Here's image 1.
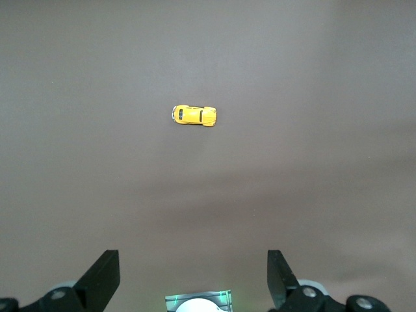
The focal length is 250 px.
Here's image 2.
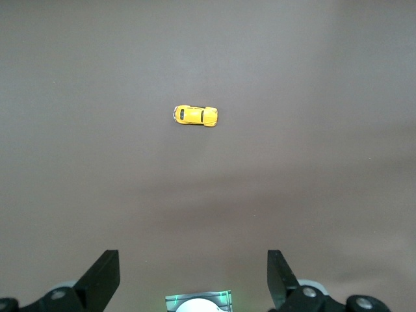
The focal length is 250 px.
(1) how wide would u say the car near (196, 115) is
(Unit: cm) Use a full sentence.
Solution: A gripper closing on the car near (196, 115) needs an opening of about 4.3 cm.
